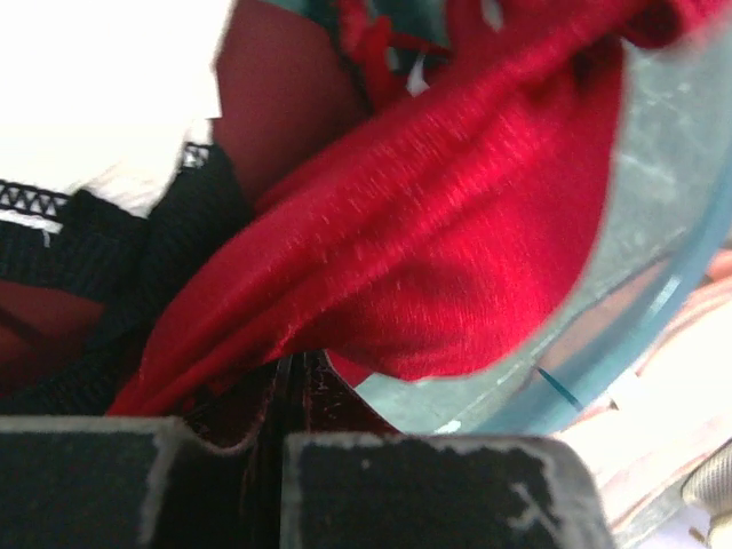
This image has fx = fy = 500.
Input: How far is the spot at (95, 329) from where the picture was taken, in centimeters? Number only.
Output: 10.6
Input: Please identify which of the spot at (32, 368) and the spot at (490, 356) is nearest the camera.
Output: spot at (32, 368)
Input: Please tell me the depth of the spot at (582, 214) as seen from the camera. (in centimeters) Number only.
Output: 13.2
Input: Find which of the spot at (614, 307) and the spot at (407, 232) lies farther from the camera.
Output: spot at (614, 307)
